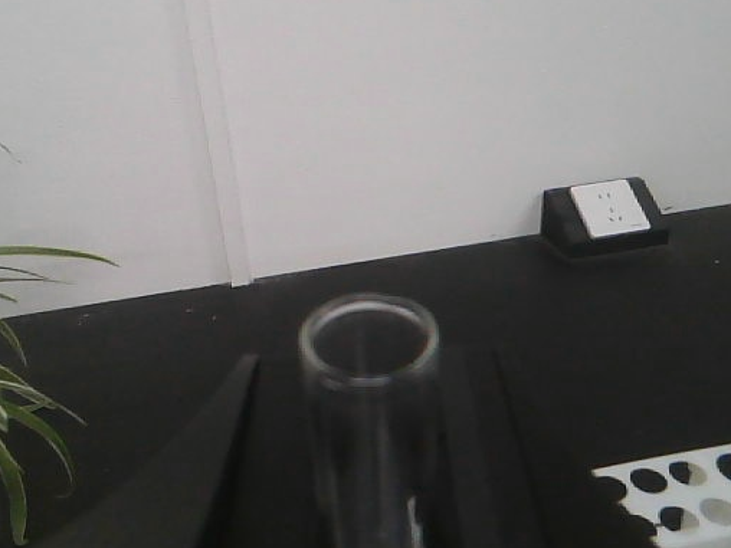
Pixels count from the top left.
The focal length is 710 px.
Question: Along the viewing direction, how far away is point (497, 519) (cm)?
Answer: 7.9 cm from the camera.

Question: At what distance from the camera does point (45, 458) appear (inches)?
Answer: 26.4 in.

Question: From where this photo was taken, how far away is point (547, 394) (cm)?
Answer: I'd estimate 70.1 cm.

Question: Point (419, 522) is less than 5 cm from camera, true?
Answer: no

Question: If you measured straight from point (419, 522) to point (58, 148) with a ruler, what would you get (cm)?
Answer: 82.4 cm or so.

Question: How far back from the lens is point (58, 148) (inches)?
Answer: Looks like 32.1 in.

